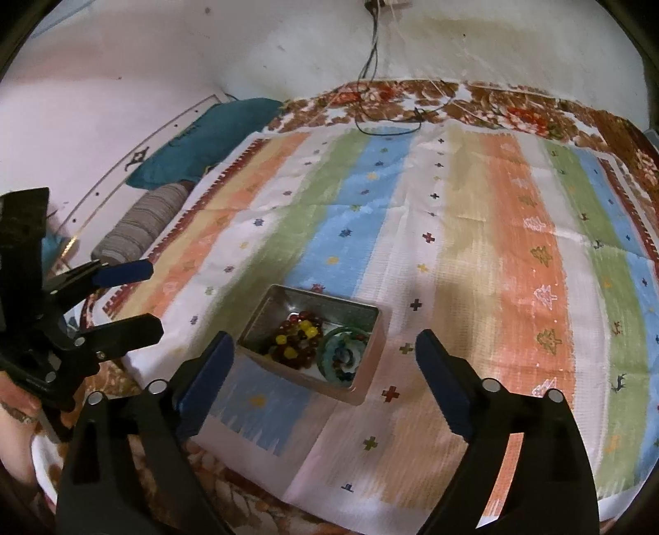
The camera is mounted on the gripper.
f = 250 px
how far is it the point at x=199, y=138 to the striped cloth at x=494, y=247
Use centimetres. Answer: About 97.8 cm
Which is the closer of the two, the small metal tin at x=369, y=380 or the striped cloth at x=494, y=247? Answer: The small metal tin
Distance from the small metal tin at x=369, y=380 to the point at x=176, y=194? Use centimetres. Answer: About 77.1 cm
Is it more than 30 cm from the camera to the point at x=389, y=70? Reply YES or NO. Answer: YES
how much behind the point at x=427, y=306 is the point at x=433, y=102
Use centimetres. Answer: About 36.9 cm
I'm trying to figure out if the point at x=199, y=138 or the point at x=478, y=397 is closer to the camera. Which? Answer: The point at x=478, y=397
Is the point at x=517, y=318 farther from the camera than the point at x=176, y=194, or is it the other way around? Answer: The point at x=176, y=194
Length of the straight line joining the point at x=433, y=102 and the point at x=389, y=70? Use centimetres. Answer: About 25.0 cm
